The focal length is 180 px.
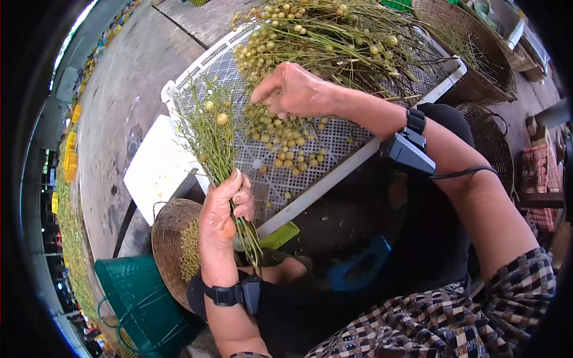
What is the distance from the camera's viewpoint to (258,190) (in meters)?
0.413

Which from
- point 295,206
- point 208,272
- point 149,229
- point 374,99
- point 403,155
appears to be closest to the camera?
point 403,155

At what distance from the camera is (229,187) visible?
254mm

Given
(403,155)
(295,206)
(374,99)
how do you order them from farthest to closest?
(295,206) > (374,99) > (403,155)

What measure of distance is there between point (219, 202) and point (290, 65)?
0.694 ft

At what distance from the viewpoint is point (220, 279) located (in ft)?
0.788

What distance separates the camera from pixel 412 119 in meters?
0.177

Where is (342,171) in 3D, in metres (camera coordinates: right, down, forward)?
(0.084, -0.018, 0.352)

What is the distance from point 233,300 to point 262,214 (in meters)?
0.207

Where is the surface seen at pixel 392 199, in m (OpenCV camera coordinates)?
(0.330, 0.067, 0.588)

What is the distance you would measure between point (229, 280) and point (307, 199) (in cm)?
20.7

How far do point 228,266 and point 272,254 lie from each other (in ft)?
1.434

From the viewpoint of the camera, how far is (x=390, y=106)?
186mm

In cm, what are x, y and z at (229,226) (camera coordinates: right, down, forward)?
(-11.0, 7.2, 27.0)

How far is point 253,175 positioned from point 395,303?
0.390 metres

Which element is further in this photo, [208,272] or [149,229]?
[149,229]

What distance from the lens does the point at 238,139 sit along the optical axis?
435mm

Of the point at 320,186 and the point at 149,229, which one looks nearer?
the point at 320,186

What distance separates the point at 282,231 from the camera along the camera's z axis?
71.4 centimetres

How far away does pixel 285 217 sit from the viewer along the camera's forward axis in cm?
35.9

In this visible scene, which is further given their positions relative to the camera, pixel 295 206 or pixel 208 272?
pixel 295 206

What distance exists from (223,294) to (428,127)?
376 mm

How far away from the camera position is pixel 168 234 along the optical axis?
734mm
